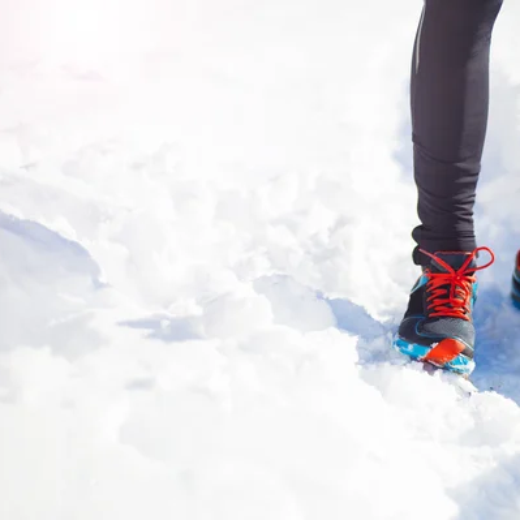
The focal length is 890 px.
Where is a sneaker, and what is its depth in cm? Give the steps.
Position in the image: (443, 312)
Opposite edges: (432, 364), (456, 253)
Apparent size = √((456 - 432)² + (364 - 253)²) = 114 px
Physical size ≈ 17.0 cm
Distance = focal length × physical size / apparent size = 890 × 17.0 / 114 = 132.7 cm
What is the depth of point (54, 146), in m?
1.73
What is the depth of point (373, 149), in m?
1.91
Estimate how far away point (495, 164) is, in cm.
185.1
